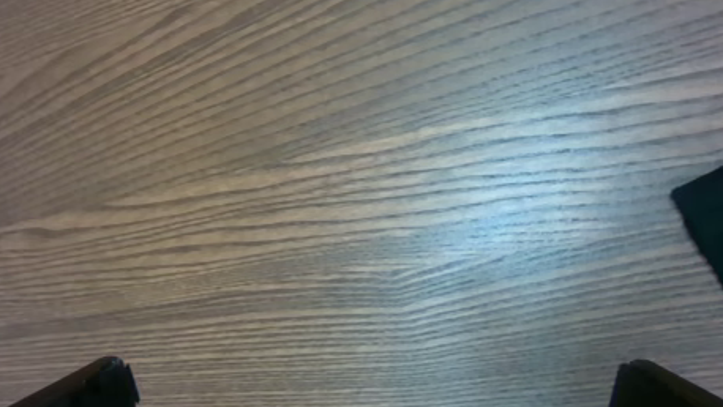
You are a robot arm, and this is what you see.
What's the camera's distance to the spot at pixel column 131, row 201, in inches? 14
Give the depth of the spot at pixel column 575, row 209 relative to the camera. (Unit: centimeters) 25
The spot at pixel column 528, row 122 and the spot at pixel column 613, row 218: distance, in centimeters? 6
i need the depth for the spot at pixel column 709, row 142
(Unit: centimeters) 23
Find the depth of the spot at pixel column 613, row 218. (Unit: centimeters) 24
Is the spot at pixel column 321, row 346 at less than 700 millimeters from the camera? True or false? true
